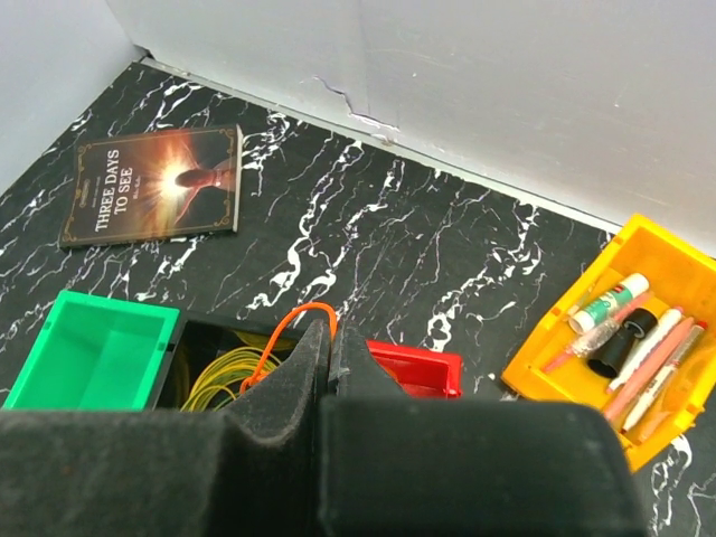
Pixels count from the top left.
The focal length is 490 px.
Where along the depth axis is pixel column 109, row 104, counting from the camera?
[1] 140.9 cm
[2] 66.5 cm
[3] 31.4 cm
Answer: 2
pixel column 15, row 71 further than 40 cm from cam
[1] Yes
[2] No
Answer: 1
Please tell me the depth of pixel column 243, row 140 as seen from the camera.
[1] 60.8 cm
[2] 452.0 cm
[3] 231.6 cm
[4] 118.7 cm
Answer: 1
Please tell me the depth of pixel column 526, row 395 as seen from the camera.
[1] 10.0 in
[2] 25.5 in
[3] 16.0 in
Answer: 3
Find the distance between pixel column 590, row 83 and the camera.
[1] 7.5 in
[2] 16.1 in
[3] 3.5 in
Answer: 2
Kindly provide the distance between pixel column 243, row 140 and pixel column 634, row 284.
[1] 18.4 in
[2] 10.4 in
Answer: 1
